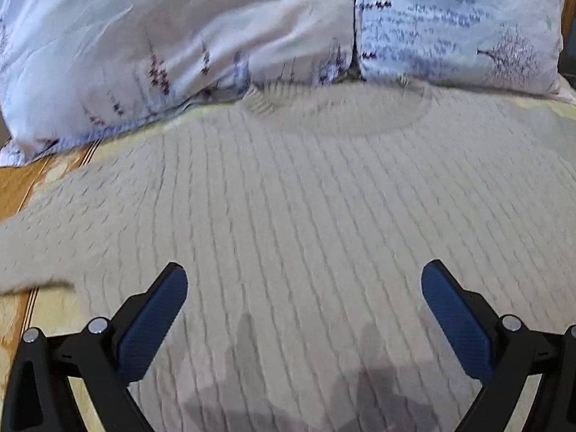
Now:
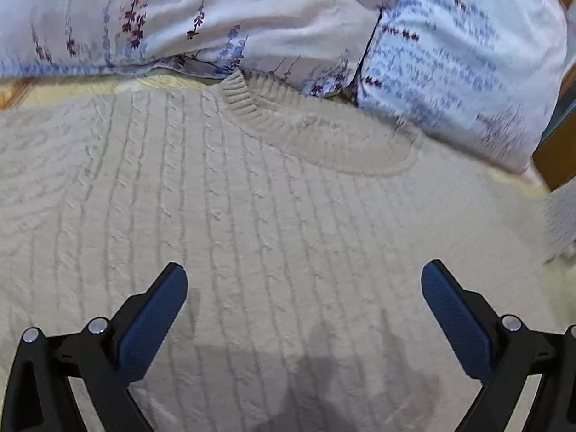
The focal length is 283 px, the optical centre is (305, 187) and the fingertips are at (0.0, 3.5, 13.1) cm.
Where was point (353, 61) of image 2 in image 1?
[345, 44]
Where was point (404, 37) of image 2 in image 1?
[379, 8]
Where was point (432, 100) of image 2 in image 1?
[426, 52]
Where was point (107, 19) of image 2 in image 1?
[138, 81]
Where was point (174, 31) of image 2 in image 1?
[192, 72]
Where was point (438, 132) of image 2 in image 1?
[447, 79]
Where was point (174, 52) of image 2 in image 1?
[199, 88]
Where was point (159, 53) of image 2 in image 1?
[187, 93]
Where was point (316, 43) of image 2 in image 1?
[304, 42]
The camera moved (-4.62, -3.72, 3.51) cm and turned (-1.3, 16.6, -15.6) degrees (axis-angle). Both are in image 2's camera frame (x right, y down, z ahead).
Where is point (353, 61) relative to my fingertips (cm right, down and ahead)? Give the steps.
Match in image 1: (345, 44)
Lens distortion: too large to triangulate
Depth by eye ≈ 27.3 cm
Right of the camera ≈ 5.0 cm
Down from the camera ≈ -13.1 cm
From the fingertips = (right, down, depth) − fingertips = (5.0, -13.1, 27.3) − (0.0, 3.5, 13.1) = (5.0, -16.6, 14.2) cm
Between the fingers? no
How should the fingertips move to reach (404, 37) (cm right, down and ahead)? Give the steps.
Match in image 1: (379, 8)
Lens distortion: too large to triangulate
Depth by eye ≈ 26.0 cm
Right of the camera ≈ 10.6 cm
Down from the camera ≈ -16.0 cm
From the fingertips = (right, down, depth) − fingertips = (10.6, -16.0, 26.0) − (0.0, 3.5, 13.1) = (10.6, -19.5, 12.9) cm
Between the fingers? no
